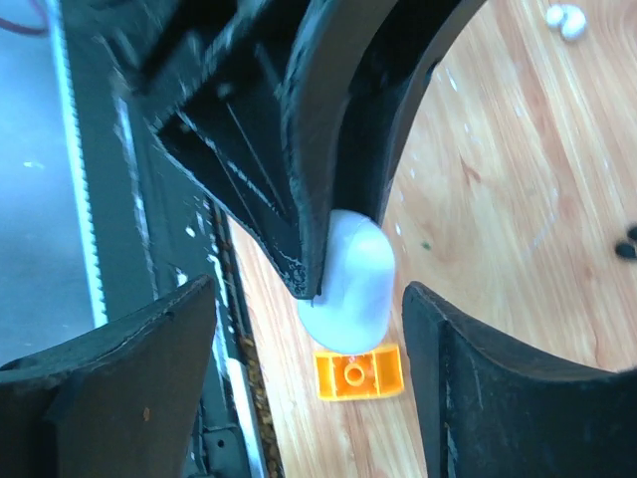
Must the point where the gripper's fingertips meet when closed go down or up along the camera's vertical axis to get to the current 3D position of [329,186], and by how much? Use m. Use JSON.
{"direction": "up", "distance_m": 0.032}

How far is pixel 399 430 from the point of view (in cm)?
32.3

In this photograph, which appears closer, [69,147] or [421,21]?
[421,21]

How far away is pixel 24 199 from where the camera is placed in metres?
0.42

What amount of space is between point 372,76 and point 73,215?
0.38 meters

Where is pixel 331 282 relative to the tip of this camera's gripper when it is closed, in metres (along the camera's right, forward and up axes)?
(0.008, 0.001, 0.002)

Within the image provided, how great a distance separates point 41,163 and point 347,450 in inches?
15.27

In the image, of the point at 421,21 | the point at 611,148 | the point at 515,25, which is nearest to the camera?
the point at 421,21

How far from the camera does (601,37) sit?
31.7 cm

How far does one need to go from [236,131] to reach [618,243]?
29.9 centimetres

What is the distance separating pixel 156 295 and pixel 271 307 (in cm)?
10.6

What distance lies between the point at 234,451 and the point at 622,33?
0.44m

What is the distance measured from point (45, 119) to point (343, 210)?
15.88 inches

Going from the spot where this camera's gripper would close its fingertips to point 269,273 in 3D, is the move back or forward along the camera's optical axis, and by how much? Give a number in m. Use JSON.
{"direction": "forward", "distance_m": 0.208}

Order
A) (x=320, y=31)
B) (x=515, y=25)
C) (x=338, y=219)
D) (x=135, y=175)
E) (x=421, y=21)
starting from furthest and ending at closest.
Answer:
(x=135, y=175)
(x=515, y=25)
(x=338, y=219)
(x=421, y=21)
(x=320, y=31)

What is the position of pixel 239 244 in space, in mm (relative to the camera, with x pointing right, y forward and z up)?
(-67, 366, -5)

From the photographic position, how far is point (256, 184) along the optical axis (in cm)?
13.1

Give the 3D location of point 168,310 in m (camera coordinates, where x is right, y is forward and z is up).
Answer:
(-0.040, 0.114, -0.019)

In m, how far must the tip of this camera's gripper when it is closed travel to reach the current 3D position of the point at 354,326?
0.02

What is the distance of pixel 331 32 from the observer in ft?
0.24

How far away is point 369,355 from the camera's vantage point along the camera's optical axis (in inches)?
11.73

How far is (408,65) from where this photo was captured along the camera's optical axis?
0.380 ft

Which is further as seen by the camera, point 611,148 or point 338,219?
point 611,148

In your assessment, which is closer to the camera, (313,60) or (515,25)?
(313,60)

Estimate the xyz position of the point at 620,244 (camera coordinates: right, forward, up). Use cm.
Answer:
(21.4, 29.7, -0.4)

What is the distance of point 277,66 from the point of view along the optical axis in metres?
0.10

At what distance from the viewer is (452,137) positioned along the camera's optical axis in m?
0.34
